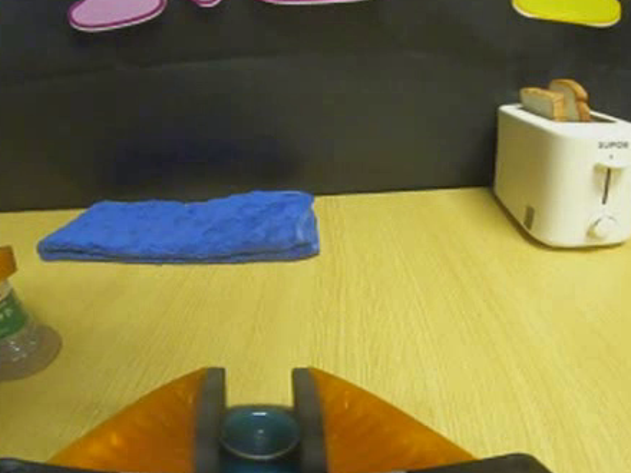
**Question:** How far do you reckon the point seen at (258, 439) is from the wooden table seen at (482, 354)?
**Answer:** approx. 29.5 cm

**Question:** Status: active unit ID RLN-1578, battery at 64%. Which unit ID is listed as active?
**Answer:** RLN-1578

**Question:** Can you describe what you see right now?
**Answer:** I see a folded blue towel, a white toaster with bread sticking out of it and part of a clear bottle on a wood-grain surface, with my orange gripper holding a dark teal, round object in front.

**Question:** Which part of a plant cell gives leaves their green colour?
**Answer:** The chloroplasts

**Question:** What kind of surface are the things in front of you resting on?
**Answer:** They are resting on a light, yellowish surface with a wood grain.

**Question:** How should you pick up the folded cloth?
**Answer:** I should pinch a folded edge through all its layers and lift slowly so that it stays folded.

